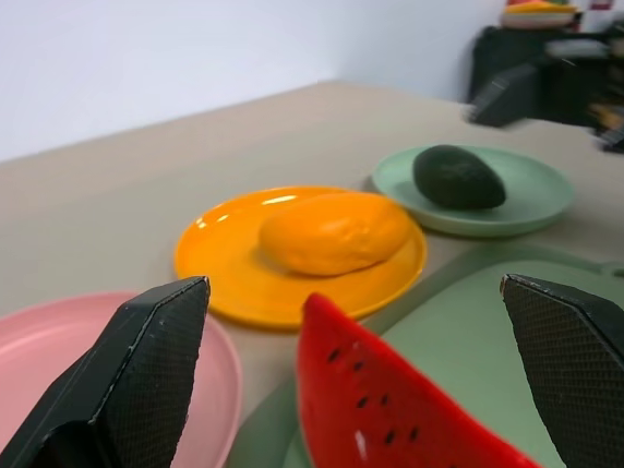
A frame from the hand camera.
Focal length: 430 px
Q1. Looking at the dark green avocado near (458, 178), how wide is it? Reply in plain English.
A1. Best guess: 0.078 m.

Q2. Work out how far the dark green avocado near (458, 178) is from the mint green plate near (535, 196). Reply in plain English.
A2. They're about 0.101 m apart.

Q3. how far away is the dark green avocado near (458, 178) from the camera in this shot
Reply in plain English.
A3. About 0.380 m from the camera.

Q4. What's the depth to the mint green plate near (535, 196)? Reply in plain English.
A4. 0.423 m from the camera.

